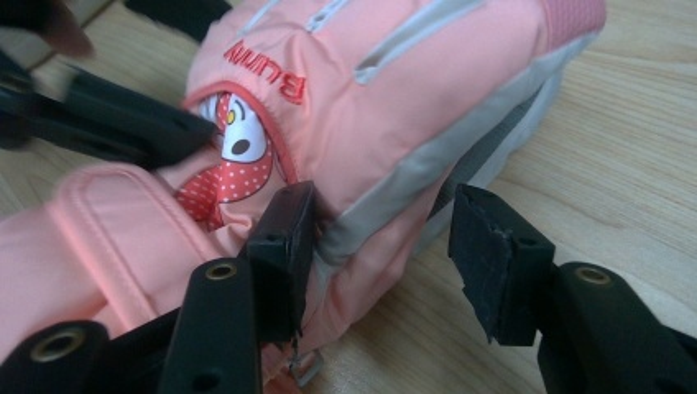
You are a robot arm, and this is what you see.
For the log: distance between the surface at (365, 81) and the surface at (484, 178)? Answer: 2.2 inches
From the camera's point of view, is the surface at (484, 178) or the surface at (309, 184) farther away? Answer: the surface at (484, 178)
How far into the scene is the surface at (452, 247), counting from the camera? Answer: 3.9 inches
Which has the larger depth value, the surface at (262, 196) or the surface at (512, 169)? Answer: the surface at (512, 169)
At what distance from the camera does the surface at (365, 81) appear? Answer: 3.8 inches
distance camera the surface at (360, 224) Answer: 4.1 inches
